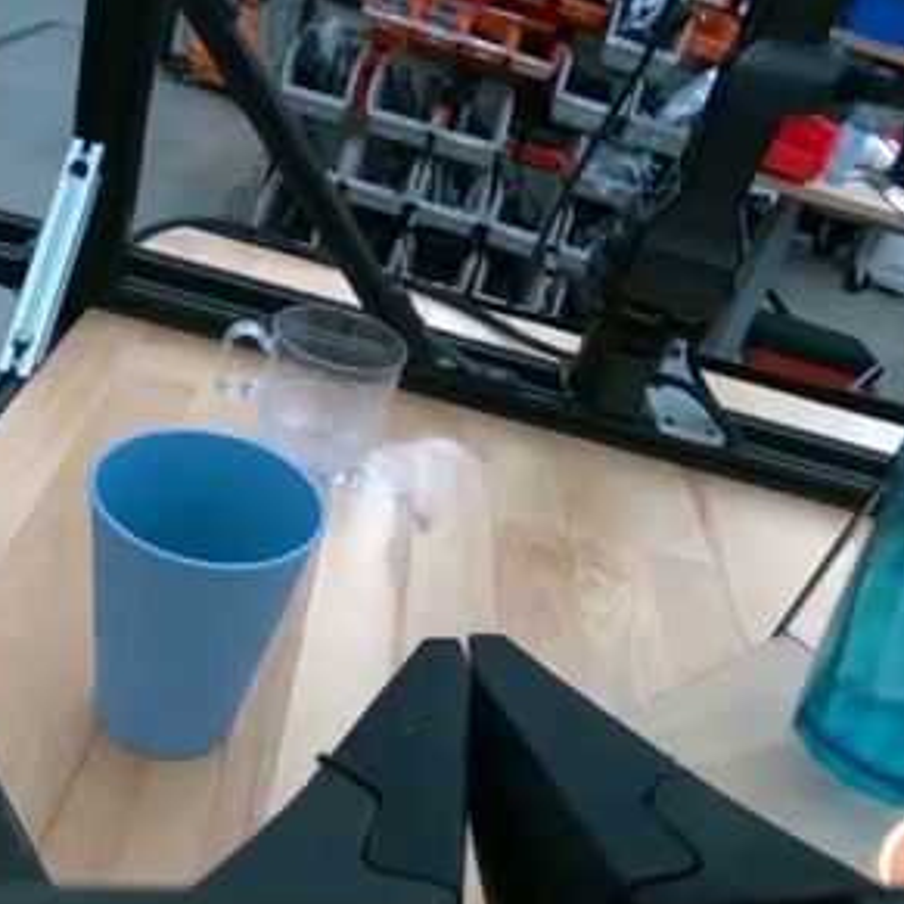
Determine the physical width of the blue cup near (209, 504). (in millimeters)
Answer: I'd say 67 millimeters.
